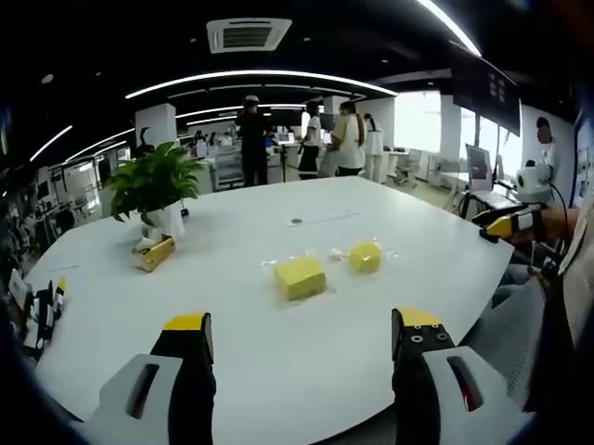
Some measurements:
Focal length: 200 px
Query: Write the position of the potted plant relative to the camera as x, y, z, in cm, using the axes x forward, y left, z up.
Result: [44.4, 44.1, 10.7]
